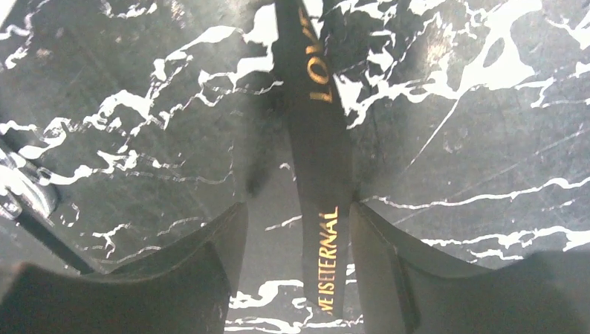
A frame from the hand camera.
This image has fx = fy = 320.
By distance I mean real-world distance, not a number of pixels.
| est. distance the point at (282, 247) to the point at (278, 275) | 28 mm |
| camera-nearest of the point at (41, 291) and the point at (379, 206) | the point at (41, 291) |
| the point at (288, 173) depth from viewpoint | 145 mm |
| true distance the point at (370, 155) to the point at (379, 206) | 30 mm |
| the point at (278, 275) compared to the point at (370, 155), nearer | the point at (370, 155) |
